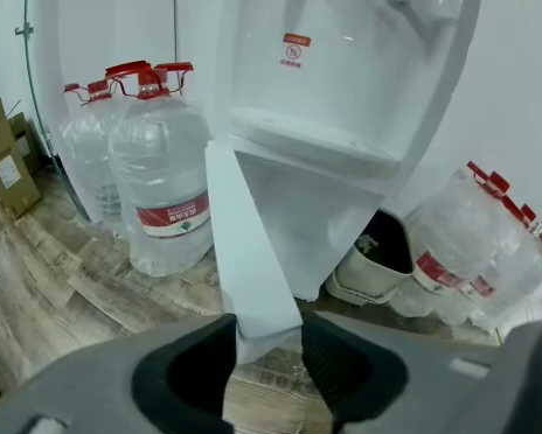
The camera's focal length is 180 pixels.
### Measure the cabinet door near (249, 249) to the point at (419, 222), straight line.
0.534m

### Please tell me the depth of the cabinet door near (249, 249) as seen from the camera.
0.121m

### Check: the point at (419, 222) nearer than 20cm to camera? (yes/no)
No

